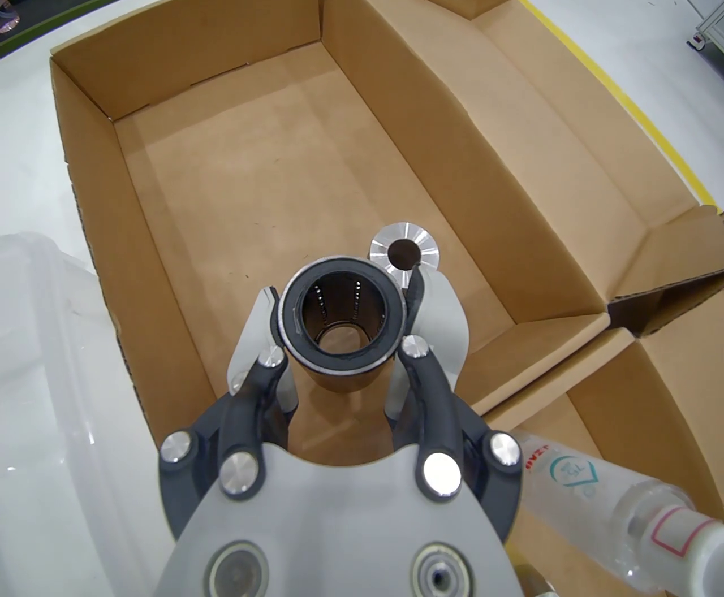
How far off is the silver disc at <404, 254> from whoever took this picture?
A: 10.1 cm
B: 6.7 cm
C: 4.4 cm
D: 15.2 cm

D

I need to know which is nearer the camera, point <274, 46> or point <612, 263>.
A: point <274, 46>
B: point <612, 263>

B

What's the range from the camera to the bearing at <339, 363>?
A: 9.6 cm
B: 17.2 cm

A

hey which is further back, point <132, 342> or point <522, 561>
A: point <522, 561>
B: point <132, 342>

A

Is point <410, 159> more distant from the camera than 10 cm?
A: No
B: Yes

B

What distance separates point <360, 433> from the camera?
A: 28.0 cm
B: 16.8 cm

B

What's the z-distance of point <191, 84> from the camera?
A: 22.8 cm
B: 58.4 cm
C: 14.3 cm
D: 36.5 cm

A

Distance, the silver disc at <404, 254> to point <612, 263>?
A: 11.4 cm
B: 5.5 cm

A

